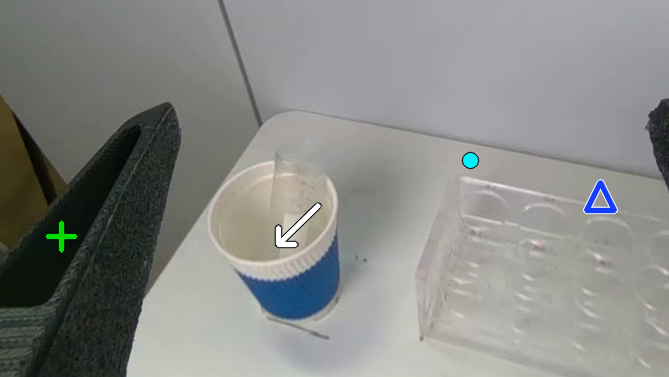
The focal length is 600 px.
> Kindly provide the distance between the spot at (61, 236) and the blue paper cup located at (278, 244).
about 304 mm
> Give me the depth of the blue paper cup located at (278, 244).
about 393 mm
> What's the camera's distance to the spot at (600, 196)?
about 447 mm
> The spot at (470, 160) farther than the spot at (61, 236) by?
about 407 mm
